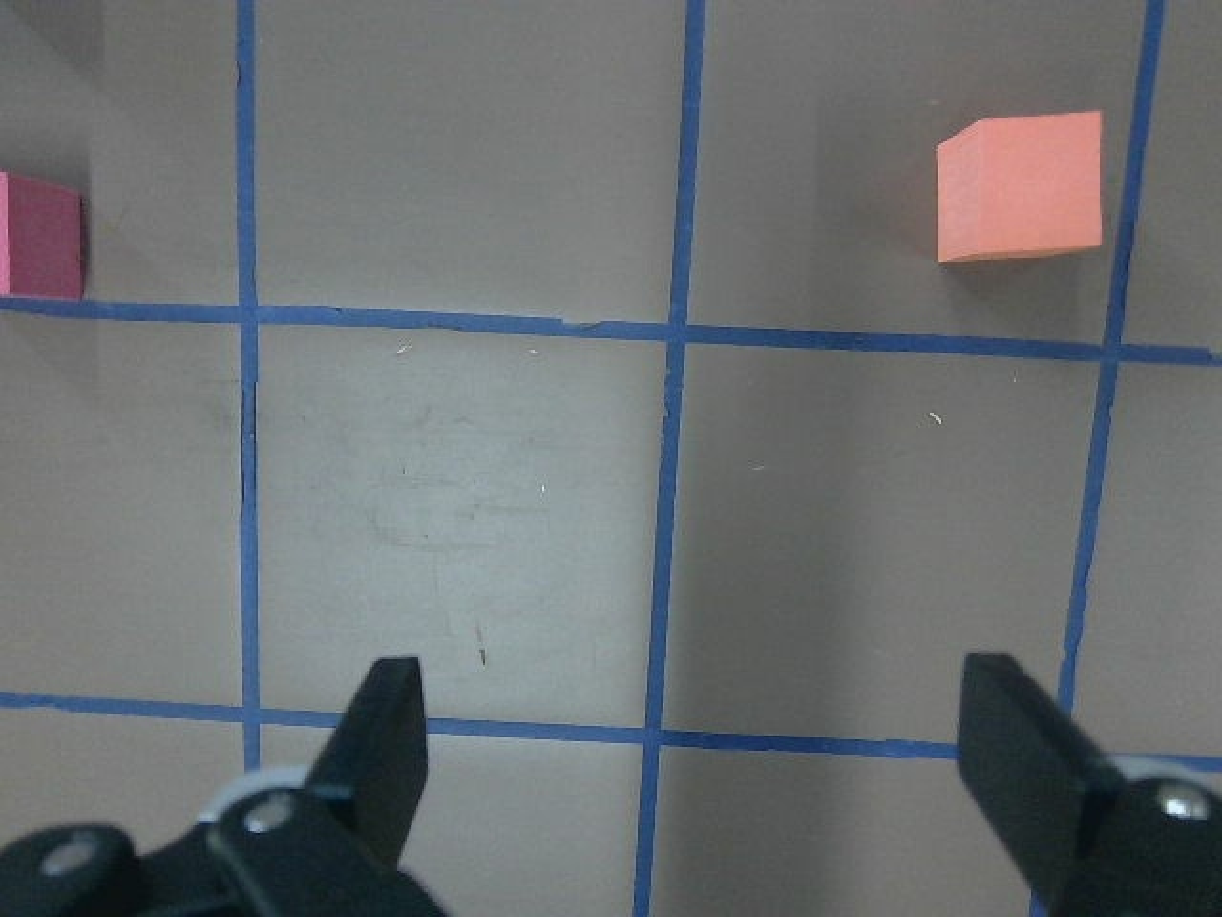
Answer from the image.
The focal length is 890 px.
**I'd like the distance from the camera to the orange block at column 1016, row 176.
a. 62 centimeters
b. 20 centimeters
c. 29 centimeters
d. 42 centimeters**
d. 42 centimeters

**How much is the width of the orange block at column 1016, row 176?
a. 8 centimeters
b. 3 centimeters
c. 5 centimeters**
a. 8 centimeters

